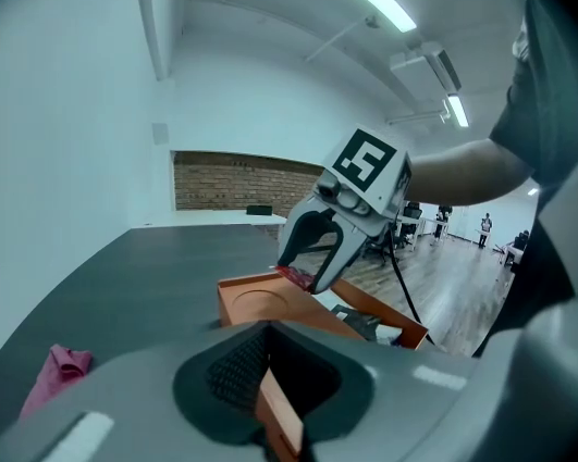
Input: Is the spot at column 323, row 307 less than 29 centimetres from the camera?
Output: yes
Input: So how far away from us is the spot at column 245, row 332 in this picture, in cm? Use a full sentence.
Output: From the viewpoint of this photo, the spot at column 245, row 332 is 8.0 centimetres away.
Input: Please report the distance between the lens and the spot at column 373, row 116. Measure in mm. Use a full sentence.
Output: From the lens, the spot at column 373, row 116 is about 2450 millimetres away.
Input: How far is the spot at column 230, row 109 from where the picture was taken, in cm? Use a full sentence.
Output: From the viewpoint of this photo, the spot at column 230, row 109 is 144.4 centimetres away.
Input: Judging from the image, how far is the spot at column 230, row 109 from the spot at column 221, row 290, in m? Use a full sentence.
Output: The actual distance between the spot at column 230, row 109 and the spot at column 221, row 290 is close to 1.901 metres.
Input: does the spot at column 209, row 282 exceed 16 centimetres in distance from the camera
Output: yes
